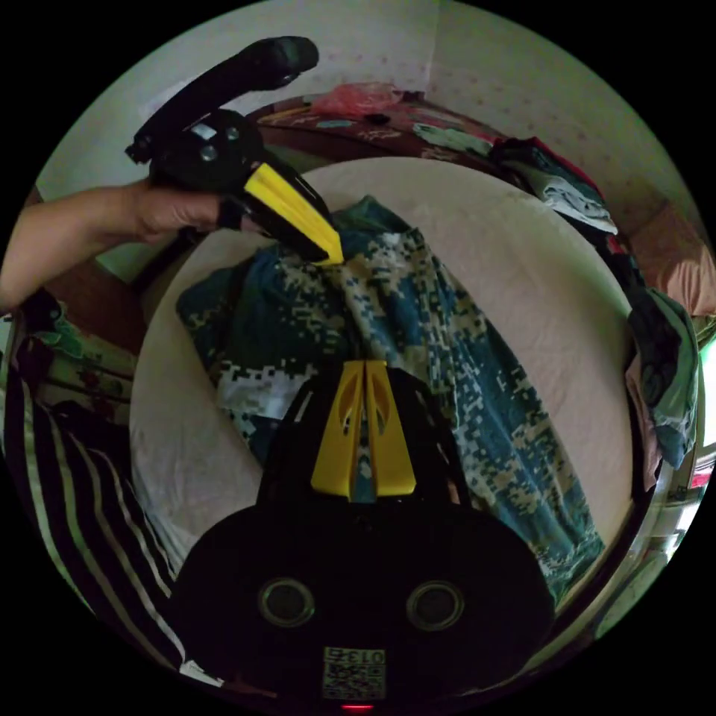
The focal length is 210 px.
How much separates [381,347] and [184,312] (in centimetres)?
24.1

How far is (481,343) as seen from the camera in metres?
0.21

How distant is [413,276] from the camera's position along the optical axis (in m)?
0.22

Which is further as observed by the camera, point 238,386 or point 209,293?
point 209,293

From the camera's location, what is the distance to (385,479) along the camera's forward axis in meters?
0.06

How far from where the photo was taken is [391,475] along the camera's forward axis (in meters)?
0.06

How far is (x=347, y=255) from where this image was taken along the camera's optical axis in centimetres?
22.1

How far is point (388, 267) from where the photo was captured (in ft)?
0.71

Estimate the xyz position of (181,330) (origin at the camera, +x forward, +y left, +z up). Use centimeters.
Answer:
(21.0, 23.1, 4.3)

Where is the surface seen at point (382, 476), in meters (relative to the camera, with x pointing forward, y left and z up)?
(0.062, -0.007, -0.036)

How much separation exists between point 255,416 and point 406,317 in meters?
0.18

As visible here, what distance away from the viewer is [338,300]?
206 mm

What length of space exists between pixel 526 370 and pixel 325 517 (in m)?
0.26

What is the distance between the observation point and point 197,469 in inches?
6.69

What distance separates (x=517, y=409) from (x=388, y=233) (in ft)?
0.85

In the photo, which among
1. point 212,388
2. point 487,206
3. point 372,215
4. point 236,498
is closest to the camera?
point 236,498

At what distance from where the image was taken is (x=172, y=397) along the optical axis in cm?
18.9

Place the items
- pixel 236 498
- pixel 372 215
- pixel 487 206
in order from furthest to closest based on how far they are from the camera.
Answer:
pixel 487 206 → pixel 372 215 → pixel 236 498

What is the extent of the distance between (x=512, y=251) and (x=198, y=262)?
49.7 cm

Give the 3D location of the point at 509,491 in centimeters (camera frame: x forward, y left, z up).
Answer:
(15.7, -15.5, -13.0)

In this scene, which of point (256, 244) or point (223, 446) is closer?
point (223, 446)

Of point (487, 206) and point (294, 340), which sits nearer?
point (294, 340)

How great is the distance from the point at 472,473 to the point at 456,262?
252mm
